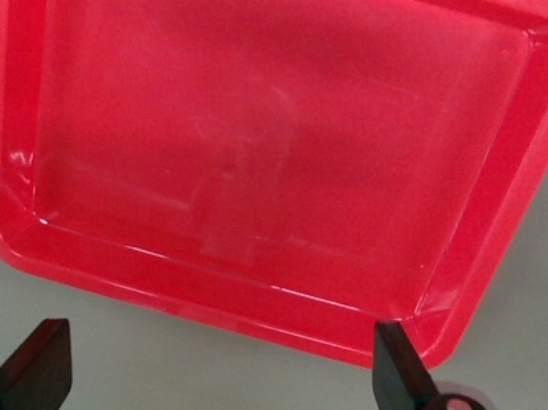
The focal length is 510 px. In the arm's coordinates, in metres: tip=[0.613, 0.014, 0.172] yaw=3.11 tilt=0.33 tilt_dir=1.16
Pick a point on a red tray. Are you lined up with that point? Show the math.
Red tray: pixel (265, 126)
Going straight down, the gripper lands at: (273, 128)
Offset right in the image ≈ -0.005 m
Offset up in the image ≈ 0.001 m
Image right, in the arm's axes = (cos(yaw), sin(yaw)) = (cos(3.11), sin(3.11)) = (-1.000, 0.032)
Image up, in the arm's axes = (-sin(yaw), cos(yaw)) = (-0.032, -1.000)
Move = offset right * image right + offset up * image up = -0.005 * (-1.000, 0.032) + 0.001 * (-0.032, -1.000) = (0.005, -0.001) m
Goal = tip + move = (0.613, 0.014) + (0.005, -0.001) = (0.618, 0.013) m
Length of the move = sqrt(0.005^2 + (-0.001)^2) = 0.005 m
Lined up (within 0.02 m)? 0.005 < 0.02, so yes
